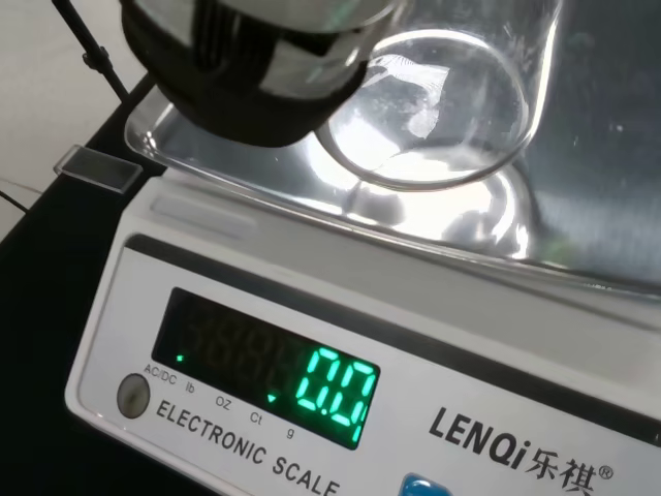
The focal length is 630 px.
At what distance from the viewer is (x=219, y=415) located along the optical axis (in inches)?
7.33

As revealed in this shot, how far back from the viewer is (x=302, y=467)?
0.574 ft

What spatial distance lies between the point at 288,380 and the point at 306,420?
0.012 m

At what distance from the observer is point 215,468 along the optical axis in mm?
185

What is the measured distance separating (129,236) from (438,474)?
119 mm

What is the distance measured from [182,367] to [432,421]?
0.077 metres

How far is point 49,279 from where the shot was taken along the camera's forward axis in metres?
0.270

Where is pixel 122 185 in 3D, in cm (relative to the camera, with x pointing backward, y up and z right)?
(-29.4, 3.0, -9.8)

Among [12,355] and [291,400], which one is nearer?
[291,400]

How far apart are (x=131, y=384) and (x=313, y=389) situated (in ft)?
0.204

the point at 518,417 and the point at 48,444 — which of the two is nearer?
the point at 518,417

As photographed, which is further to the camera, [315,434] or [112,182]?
[112,182]

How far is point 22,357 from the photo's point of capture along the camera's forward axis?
0.249 meters

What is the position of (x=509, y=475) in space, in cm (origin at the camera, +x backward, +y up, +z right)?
(-15.7, -5.6, 4.3)

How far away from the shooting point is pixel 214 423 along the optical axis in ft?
0.612

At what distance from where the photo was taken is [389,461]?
16.7cm

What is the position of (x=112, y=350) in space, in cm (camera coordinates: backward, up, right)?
(-20.2, -3.2, -7.0)

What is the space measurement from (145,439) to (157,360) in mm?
25

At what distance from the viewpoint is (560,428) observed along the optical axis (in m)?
0.155

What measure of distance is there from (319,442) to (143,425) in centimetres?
5.9

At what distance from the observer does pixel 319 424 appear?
0.175 m
